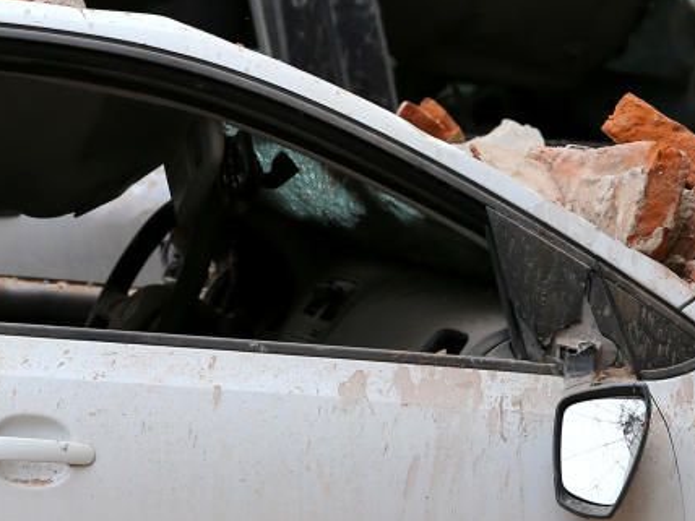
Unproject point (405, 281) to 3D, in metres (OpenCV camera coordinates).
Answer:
(0.10, 0.04, 8.61)

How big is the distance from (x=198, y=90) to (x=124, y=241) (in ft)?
9.53

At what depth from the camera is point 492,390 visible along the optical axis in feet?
23.3

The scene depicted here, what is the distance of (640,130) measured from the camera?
8.66 metres

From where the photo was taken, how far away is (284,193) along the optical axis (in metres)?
8.97

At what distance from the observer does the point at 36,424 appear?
6.69 meters

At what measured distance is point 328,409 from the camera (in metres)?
6.95

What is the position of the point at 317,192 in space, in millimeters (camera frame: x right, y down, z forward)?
(-55, -124, 8727)

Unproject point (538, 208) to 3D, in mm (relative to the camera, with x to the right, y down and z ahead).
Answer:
(293, -80, 7348)

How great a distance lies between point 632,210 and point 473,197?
13.8 inches

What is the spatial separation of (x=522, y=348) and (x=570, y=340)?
92 millimetres

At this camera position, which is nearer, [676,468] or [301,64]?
[676,468]

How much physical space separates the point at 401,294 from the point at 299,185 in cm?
36

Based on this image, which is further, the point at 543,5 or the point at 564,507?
the point at 543,5

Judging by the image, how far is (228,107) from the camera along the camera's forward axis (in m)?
7.34

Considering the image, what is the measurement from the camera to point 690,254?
25.4ft

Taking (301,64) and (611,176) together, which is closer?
(611,176)

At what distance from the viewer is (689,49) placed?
39.3 ft

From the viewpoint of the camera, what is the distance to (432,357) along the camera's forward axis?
282 inches

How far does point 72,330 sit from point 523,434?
698 mm

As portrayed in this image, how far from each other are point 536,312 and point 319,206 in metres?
1.59
